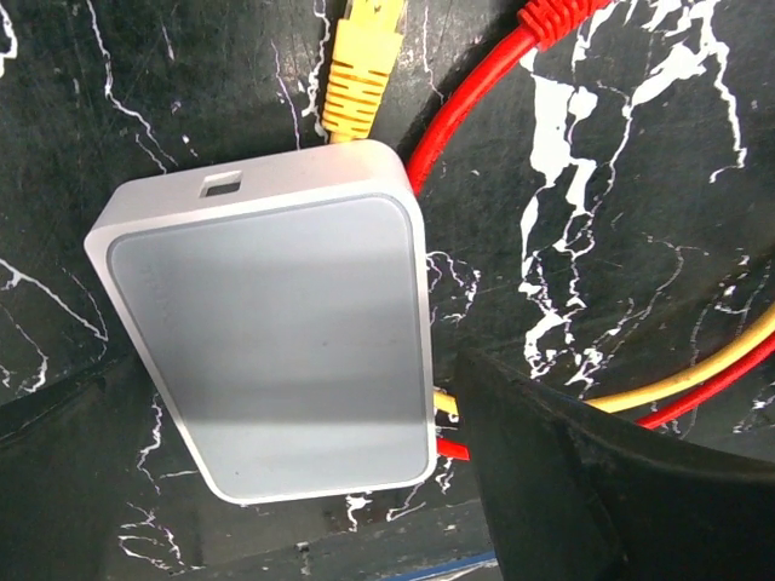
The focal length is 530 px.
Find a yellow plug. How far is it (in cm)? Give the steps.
Pixel: (367, 39)
Opposite edges: (331, 65), (389, 74)
Apparent size = sqrt((389 - 331)^2 + (74 - 65)^2) = 59 px
Physical size ≈ 1.2 cm
Depth = focal length * physical size / apparent size = 530 * 1.2 / 59 = 10.8 cm
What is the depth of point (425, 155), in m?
0.13
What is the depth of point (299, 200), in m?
0.10
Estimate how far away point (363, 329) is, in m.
0.12
